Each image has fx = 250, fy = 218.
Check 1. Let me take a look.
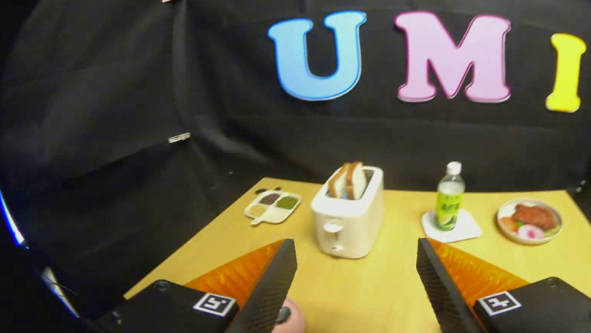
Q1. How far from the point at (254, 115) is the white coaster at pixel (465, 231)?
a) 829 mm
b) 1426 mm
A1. a

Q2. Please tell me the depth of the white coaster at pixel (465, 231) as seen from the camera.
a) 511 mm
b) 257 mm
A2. a

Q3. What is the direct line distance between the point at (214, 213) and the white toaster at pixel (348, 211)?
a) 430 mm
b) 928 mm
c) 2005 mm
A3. b

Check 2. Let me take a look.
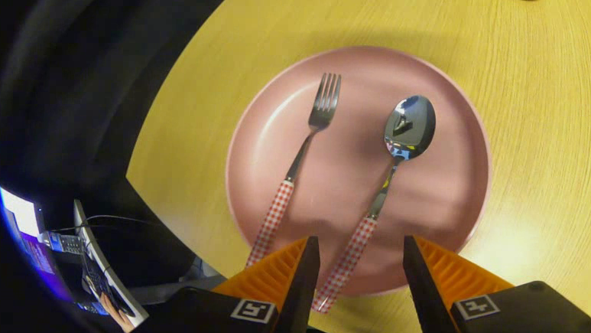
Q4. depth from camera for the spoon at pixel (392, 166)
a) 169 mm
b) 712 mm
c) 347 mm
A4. a

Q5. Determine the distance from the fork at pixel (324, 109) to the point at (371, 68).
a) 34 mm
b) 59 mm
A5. b

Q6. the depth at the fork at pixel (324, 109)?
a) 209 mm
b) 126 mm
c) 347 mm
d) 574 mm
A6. a

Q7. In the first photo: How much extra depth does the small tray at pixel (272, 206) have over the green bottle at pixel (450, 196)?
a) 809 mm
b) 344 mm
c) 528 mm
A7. b

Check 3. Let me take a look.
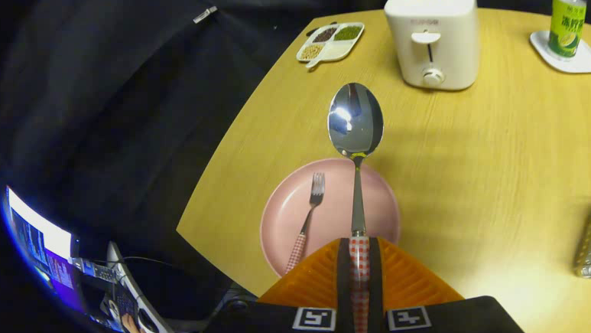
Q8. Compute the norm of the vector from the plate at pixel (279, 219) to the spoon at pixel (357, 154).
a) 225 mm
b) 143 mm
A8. a

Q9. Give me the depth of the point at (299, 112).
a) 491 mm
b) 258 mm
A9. a

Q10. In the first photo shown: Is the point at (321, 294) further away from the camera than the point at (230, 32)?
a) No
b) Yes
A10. a

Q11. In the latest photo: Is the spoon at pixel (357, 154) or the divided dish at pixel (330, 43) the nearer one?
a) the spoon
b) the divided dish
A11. a

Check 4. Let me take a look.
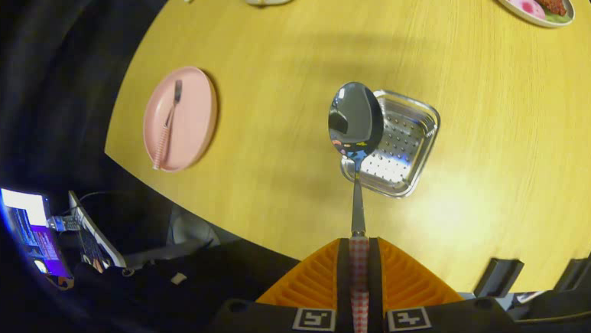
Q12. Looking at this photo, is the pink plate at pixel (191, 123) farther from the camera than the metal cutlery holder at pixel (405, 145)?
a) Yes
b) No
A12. a

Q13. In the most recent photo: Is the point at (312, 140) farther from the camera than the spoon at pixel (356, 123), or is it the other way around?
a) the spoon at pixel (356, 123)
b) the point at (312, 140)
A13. b

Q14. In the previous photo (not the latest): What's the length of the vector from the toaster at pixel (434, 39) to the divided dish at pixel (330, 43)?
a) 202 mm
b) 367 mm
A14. b

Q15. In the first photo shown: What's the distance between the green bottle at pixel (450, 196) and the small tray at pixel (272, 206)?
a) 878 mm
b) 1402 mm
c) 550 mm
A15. c

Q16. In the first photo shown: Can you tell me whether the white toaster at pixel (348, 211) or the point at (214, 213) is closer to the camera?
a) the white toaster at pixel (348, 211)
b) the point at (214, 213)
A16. a

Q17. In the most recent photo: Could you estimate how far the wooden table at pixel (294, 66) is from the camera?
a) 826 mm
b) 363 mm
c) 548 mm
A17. b

